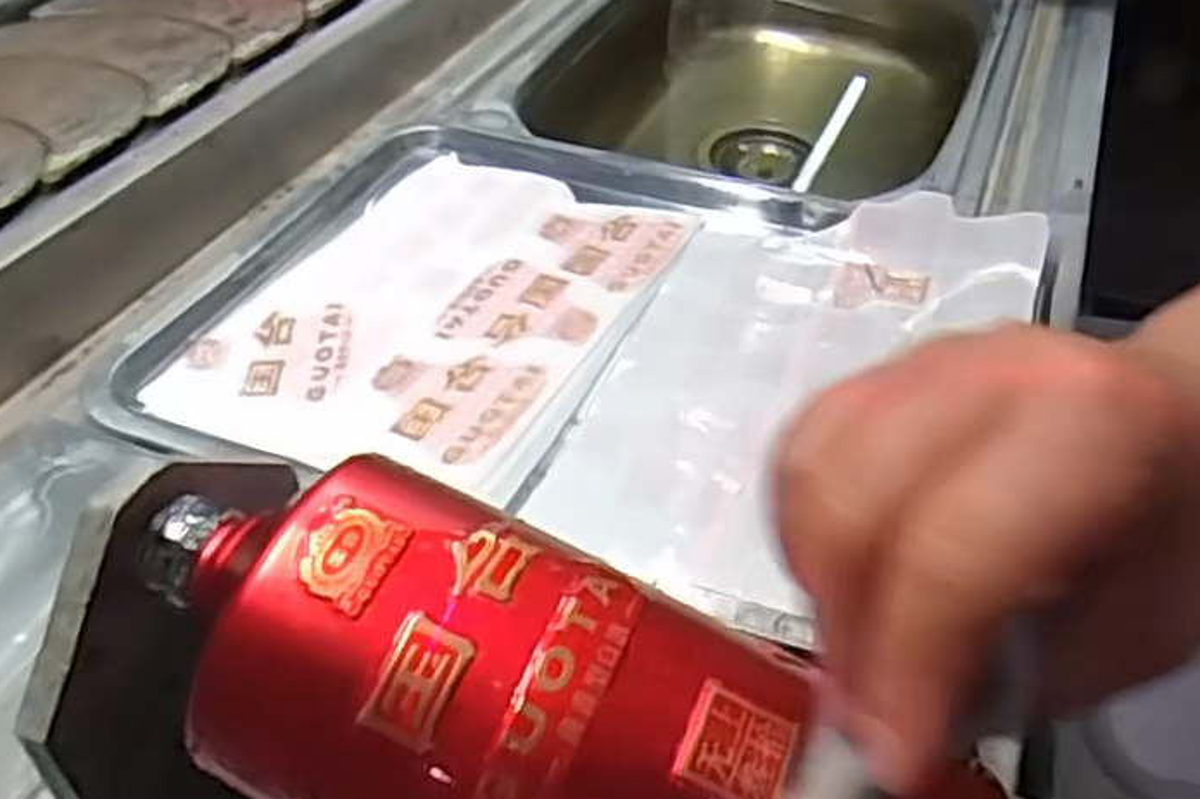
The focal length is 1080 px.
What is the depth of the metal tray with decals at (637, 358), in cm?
52.0
